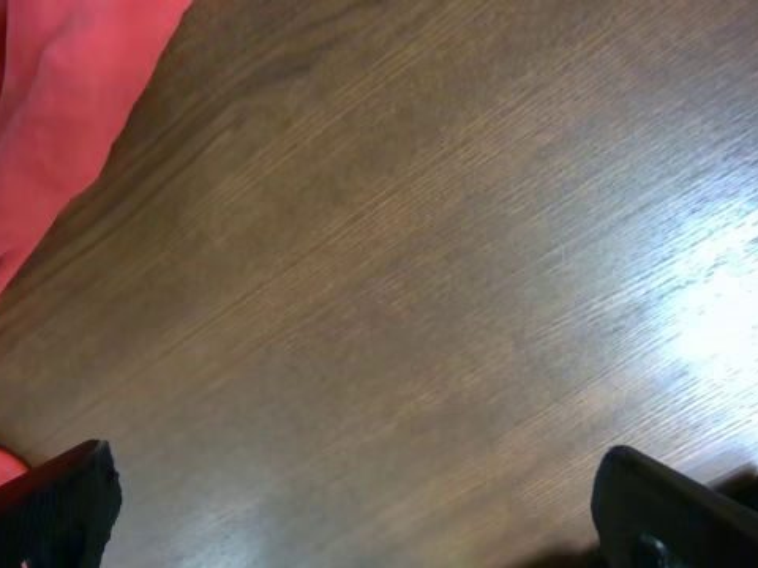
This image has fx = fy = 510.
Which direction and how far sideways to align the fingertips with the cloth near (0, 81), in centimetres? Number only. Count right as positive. -19.0
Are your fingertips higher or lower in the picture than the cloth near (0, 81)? lower
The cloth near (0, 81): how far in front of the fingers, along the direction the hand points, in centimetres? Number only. 21.7
